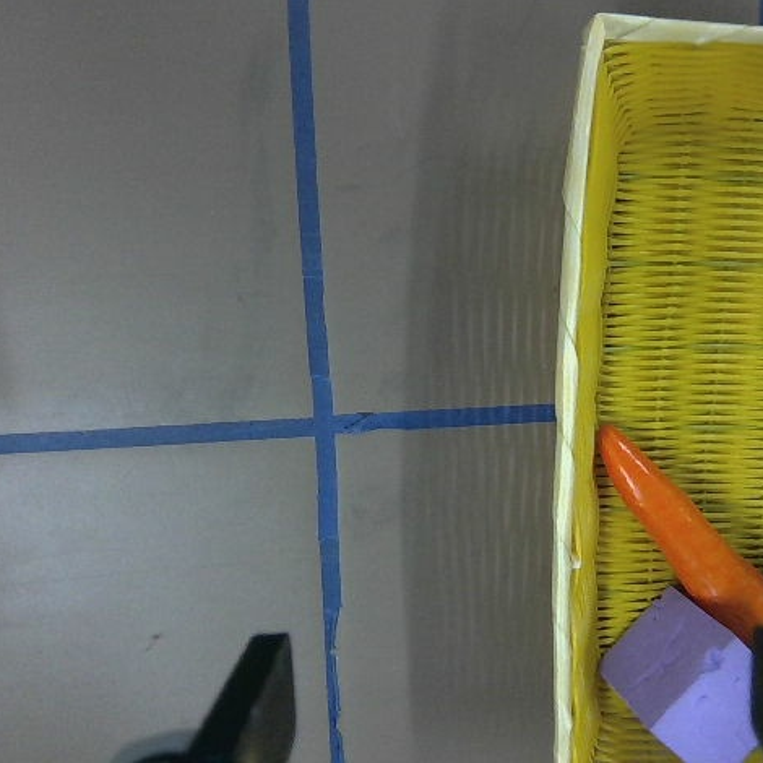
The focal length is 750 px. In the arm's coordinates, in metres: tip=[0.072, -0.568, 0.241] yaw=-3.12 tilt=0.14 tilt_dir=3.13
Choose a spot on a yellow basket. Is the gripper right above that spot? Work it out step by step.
Yellow basket: pixel (729, 145)
Going straight down, the gripper lands at: (425, 438)
Gap right in the image ≈ 0.157 m
Gap up in the image ≈ 0.148 m
Image right, in the arm's axes = (cos(yaw), sin(yaw)) = (cos(-3.12), sin(-3.12)) = (-1.000, -0.022)
Image up, in the arm's axes = (-sin(yaw), cos(yaw)) = (0.022, -1.000)
Move = gap right × image right + gap up × image up = 0.157 × (-1.000, -0.022) + 0.148 × (0.022, -1.000) = (-0.154, -0.151) m
Target = tip + move = (0.072, -0.568) + (-0.154, -0.151) = (-0.082, -0.719) m
Length of the move = √((-0.154)² + (-0.151)²) = 0.216 m
Lined up (within 0.02 m)? 0.216 ≥ 0.02, so no
